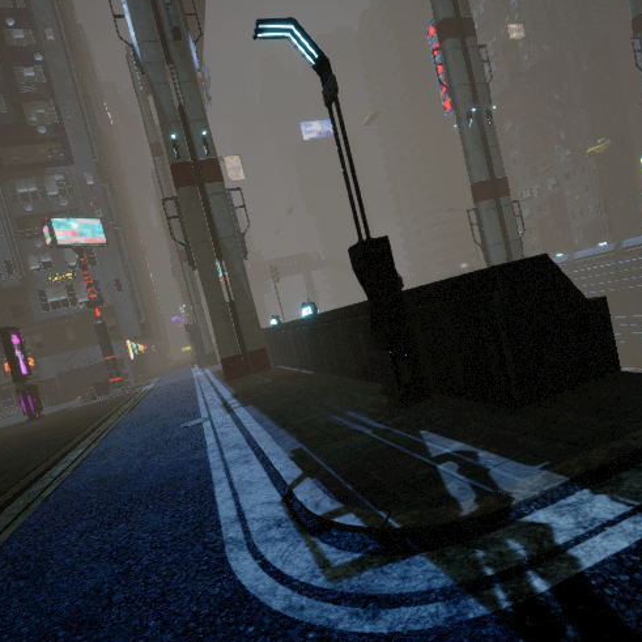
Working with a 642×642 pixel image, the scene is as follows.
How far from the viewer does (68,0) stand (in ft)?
194

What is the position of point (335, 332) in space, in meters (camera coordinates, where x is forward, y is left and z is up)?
(11.92, -0.40, -0.38)

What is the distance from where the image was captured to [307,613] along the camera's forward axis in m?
2.67

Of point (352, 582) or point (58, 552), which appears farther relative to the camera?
point (58, 552)

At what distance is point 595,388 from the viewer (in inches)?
230

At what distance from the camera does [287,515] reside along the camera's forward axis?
4.23m

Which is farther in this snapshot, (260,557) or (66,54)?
(66,54)

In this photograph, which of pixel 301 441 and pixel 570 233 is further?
pixel 570 233

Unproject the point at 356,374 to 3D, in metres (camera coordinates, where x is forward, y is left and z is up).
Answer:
(11.13, -0.93, -1.48)

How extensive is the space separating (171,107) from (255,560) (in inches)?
807

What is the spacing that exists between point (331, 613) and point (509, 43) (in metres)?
84.6

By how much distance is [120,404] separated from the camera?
20404mm

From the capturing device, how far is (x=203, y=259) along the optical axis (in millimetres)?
19191

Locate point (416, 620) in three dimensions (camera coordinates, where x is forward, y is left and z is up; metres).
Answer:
(2.41, -0.57, -1.80)

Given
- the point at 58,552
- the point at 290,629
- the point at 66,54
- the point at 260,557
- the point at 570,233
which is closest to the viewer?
the point at 290,629

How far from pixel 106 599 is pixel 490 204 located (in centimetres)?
2538

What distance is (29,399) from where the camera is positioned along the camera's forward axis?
23280mm

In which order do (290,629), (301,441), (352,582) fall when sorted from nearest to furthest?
1. (290,629)
2. (352,582)
3. (301,441)

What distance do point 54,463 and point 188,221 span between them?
12145 mm

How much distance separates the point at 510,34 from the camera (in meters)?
66.3

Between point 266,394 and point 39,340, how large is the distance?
33.1m

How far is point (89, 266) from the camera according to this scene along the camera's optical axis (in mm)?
35372

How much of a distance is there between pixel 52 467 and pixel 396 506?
9.18 meters
